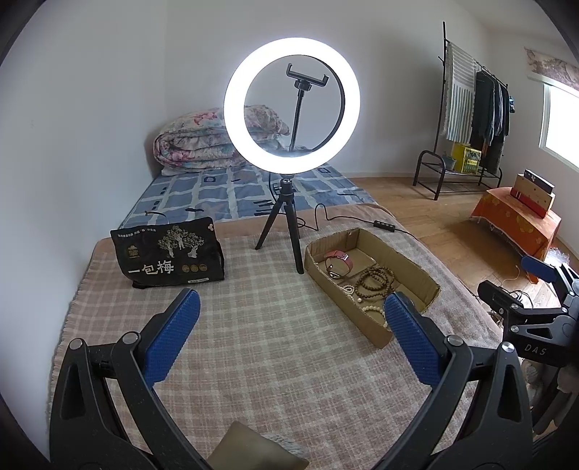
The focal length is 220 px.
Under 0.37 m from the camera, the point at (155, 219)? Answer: no
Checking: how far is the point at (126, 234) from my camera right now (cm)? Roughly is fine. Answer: Its depth is about 36 cm.
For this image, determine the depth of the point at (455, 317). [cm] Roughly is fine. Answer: It's 35 cm away.
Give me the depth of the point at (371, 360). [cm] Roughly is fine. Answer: The depth is 30 cm.
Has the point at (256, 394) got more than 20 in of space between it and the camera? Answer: no
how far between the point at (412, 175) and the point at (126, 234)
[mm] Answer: Roughly 2471 mm in a straight line.
